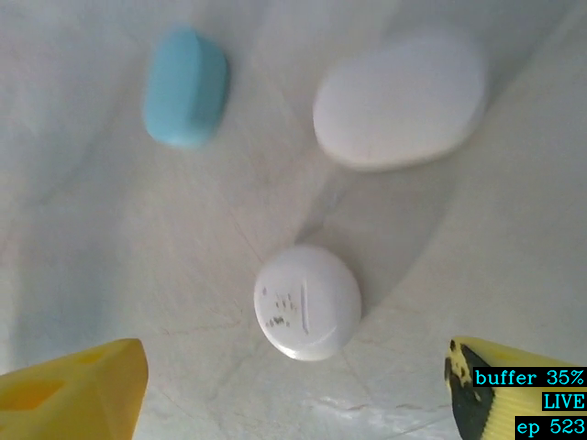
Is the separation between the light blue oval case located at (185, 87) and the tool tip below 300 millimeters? Yes
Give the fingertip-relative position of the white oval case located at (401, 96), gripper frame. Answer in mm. Right: 35 millimeters, up: 57 millimeters, forward: 57 millimeters
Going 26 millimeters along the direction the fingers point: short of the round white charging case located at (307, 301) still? Yes
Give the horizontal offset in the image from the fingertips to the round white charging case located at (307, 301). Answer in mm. Right: 6 millimeters
